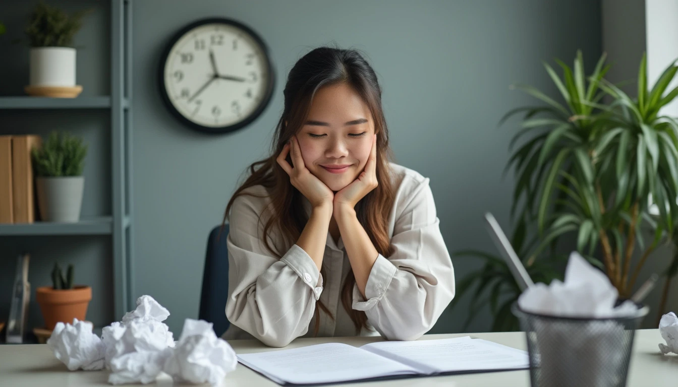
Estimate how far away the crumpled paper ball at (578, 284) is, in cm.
73.6
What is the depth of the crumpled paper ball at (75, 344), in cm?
109.1
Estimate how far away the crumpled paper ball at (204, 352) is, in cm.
97.1
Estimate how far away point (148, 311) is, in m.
1.161
